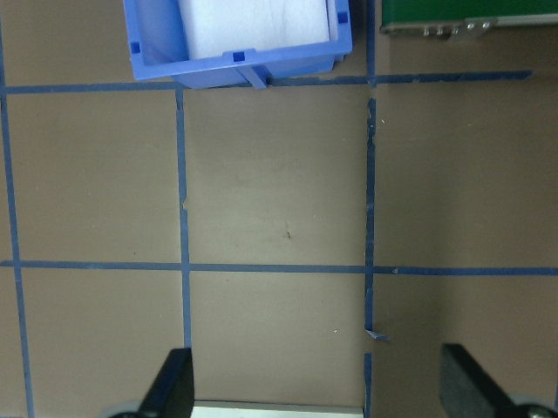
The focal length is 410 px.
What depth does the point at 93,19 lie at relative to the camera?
1.642 ft

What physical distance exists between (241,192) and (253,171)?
0.097 ft

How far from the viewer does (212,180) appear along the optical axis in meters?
0.512

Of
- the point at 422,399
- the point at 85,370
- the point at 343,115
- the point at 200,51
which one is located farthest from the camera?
the point at 85,370

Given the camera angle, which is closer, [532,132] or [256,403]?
[532,132]

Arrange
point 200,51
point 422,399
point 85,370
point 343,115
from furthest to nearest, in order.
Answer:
point 85,370, point 422,399, point 343,115, point 200,51

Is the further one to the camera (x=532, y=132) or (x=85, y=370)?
(x=85, y=370)

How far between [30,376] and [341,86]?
0.582 m

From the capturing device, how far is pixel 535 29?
455 mm

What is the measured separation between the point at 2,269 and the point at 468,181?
62.2 cm

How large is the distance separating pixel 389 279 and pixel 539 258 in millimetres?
182

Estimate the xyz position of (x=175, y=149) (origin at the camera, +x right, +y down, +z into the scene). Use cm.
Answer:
(-13.9, -7.6, 51.2)

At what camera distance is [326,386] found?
52.9 cm

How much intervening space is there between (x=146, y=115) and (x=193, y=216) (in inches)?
5.51

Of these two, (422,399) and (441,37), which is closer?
(441,37)

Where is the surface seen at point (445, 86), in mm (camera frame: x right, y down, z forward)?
(186, -143, 471)

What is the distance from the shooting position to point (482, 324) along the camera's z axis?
1.639 feet

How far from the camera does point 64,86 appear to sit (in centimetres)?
51.6

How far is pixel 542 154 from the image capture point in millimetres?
473

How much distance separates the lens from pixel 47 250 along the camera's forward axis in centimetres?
54.5

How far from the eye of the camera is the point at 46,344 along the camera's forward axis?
56.2 centimetres

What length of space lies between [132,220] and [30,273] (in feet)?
0.543

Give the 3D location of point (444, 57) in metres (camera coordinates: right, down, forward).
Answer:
(0.183, -0.176, 0.468)
